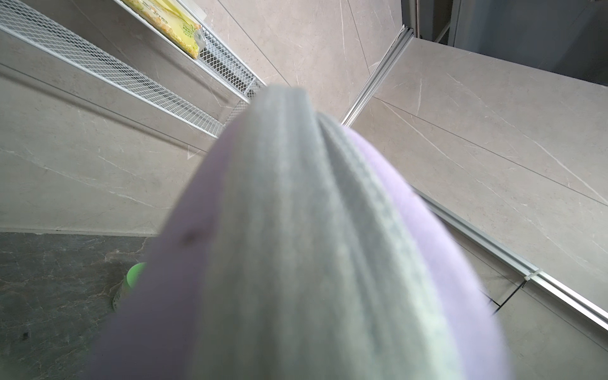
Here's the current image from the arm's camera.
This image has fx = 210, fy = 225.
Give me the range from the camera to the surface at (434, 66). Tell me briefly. Somewhere near 73.2 cm.
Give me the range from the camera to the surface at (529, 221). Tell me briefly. Somewhere near 53.0 cm.
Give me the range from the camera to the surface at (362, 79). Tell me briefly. Somewhere near 78.6 cm.
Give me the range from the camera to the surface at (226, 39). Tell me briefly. Somewhere near 42.0 cm.
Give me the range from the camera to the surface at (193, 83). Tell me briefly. Somewhere near 42.5 cm.
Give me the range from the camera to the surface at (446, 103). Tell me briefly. Somewhere near 68.7 cm.
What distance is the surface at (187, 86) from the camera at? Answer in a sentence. It's about 42.1 cm away.
